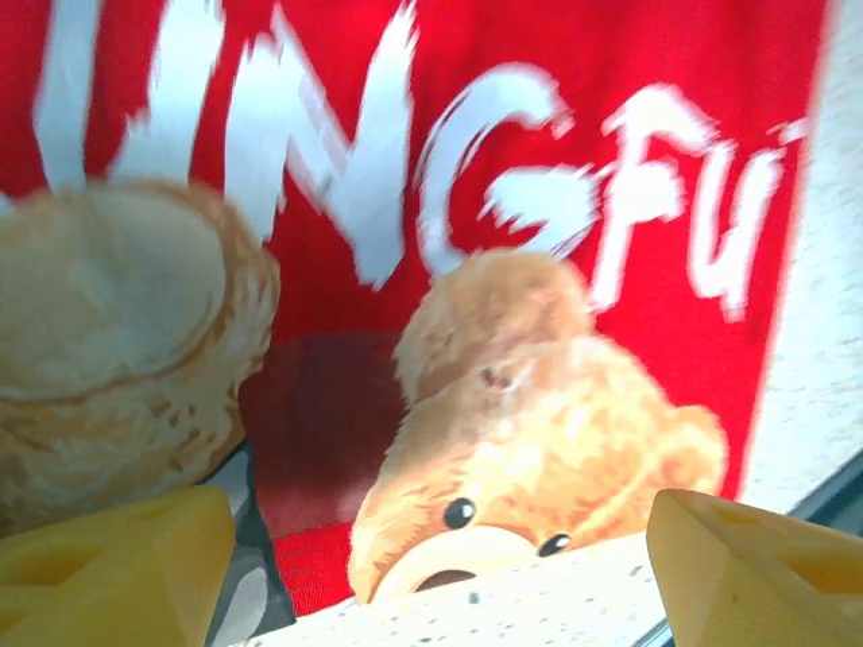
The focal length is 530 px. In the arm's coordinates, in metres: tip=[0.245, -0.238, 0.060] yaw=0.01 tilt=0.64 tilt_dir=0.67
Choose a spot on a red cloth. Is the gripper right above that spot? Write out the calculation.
Red cloth: pixel (321, 410)
Going straight down, the gripper lands at: (350, 444)
Offset right in the picture ~ -0.007 m
Offset up in the picture ~ 0.010 m
Picture right, in the arm's axes = (cos(yaw), sin(yaw)) = (cos(0.01), sin(0.01)) = (1.000, 0.010)
Picture up, in the arm's axes = (-sin(yaw), cos(yaw)) = (-0.010, 1.000)
Move = offset right * picture right + offset up * picture up = -0.007 * (1.000, 0.010) + 0.010 * (-0.010, 1.000) = (-0.007, 0.010) m
Target = tip + move = (0.245, -0.238) + (-0.007, 0.010) = (0.238, -0.228) m
Distance to move = sqrt((-0.007)**2 + 0.010**2) = 0.012 m
Lined up (within 0.02 m)? 0.012 < 0.02, so yes
